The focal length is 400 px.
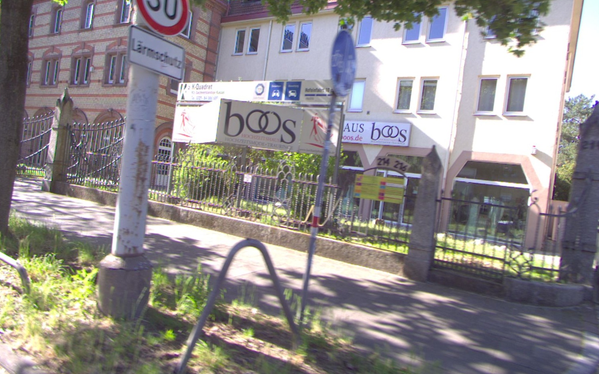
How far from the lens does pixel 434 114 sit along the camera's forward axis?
17.0 meters

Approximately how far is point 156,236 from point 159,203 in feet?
12.9

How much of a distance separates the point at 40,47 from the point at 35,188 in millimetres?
17174

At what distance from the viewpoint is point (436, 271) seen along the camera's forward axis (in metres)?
6.09

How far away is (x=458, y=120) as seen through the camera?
16413mm

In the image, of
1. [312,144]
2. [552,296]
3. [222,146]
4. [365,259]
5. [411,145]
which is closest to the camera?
[552,296]

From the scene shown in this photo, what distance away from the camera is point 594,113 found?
19.9ft

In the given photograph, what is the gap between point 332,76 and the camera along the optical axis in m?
3.49

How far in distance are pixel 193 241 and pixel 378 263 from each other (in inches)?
134

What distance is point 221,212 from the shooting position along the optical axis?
10.2m

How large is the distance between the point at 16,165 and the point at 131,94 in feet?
53.6

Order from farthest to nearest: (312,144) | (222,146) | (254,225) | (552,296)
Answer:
(222,146) > (312,144) > (254,225) > (552,296)

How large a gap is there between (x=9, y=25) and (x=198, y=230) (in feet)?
15.3

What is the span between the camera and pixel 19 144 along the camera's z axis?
18.0ft

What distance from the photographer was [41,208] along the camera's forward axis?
9410mm

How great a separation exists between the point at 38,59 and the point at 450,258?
94.2 feet

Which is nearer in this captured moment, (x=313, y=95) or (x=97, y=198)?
(x=313, y=95)

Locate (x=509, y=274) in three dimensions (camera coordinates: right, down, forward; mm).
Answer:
(3073, 1230, 5687)

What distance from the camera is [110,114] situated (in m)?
21.4

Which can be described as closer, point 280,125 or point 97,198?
point 280,125

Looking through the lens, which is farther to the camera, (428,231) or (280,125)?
(280,125)

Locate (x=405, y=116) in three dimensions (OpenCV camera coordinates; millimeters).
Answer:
(4785, -3065, 17666)

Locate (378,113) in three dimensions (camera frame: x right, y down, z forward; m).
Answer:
(3.69, -3.30, 18.40)
